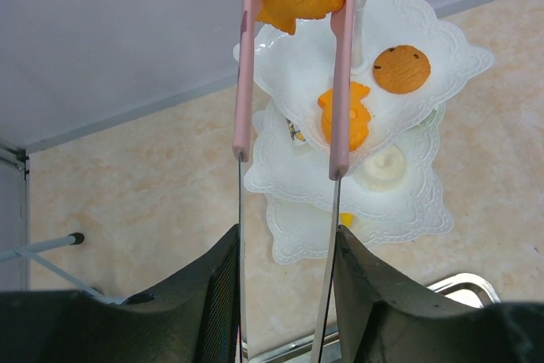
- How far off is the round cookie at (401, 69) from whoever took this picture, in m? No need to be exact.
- Around 0.26 metres.
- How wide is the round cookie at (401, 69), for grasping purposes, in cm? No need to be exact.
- Looks like 4 centimetres.
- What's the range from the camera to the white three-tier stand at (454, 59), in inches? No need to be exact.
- Depth: 10 inches.
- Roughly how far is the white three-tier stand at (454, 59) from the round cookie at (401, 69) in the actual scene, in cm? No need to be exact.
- approx 4 centimetres
